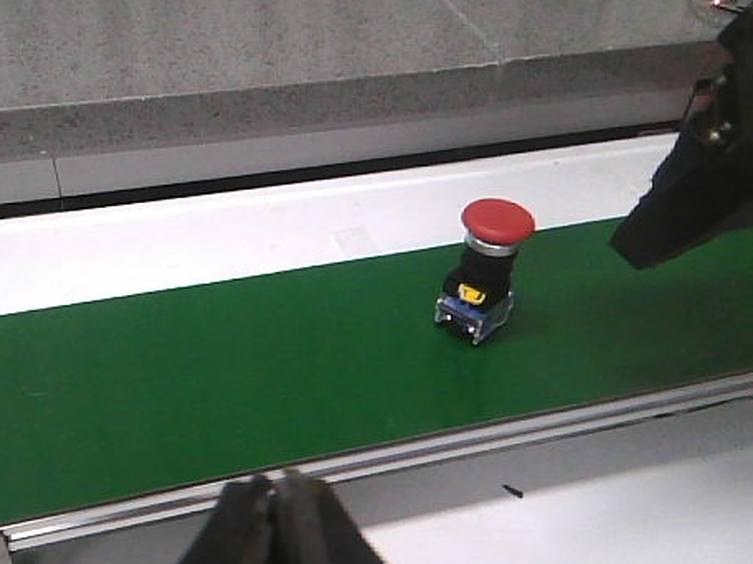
Question: Estimate the red button at pixel (x=494, y=220)'s real width, not how big it looks in the image. Report lengths in cm. Round it.
Answer: 4

Question: Camera distance of the red button at pixel (x=494, y=220)? Report lengths in cm. Round it.
Answer: 42

